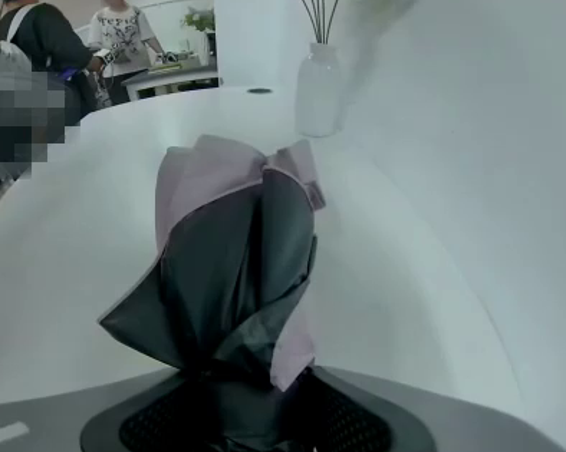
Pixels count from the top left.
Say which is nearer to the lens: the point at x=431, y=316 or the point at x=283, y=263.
point at x=283, y=263
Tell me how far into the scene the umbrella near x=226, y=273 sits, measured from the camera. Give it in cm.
8.9
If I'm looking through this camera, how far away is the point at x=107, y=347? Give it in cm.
9.4
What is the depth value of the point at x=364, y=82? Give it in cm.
27.1
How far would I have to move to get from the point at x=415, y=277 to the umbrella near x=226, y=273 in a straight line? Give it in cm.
14.7
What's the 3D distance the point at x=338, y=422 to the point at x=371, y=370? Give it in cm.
4.8
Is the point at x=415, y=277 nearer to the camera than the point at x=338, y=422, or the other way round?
point at x=338, y=422
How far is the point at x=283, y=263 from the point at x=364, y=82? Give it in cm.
29.7
